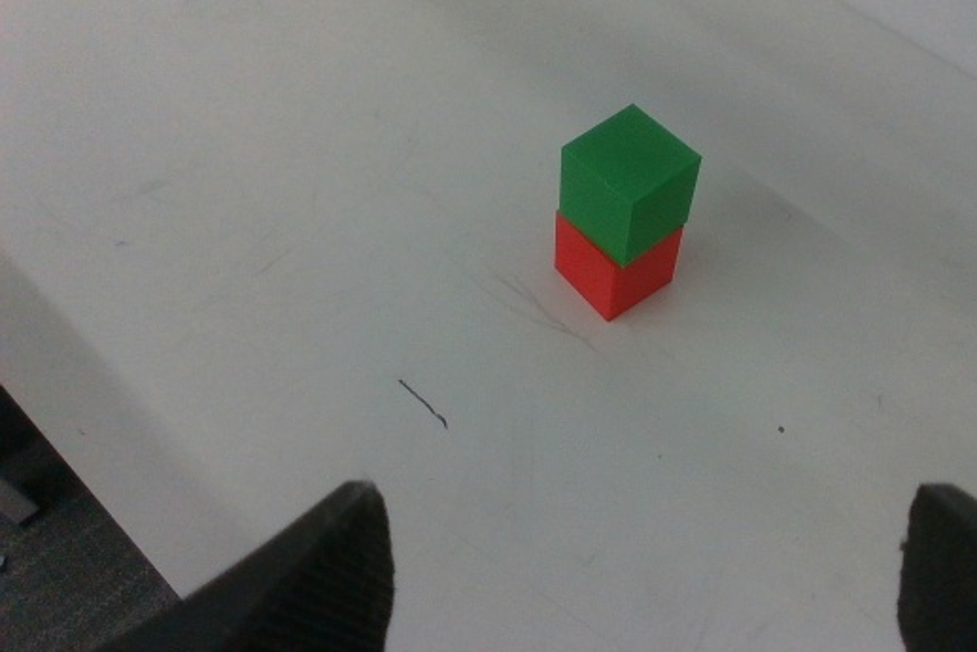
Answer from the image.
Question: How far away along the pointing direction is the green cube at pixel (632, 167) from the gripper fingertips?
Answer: Around 30.8 centimeters to go.

